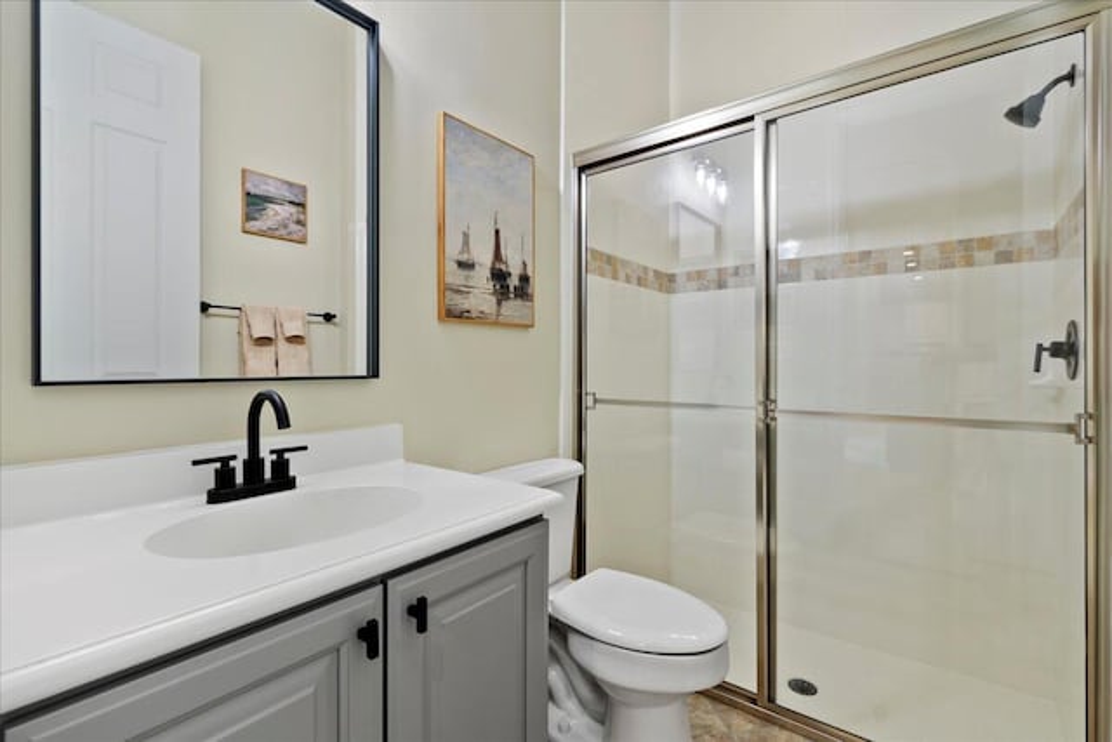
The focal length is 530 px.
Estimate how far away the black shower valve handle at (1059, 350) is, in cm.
133.4
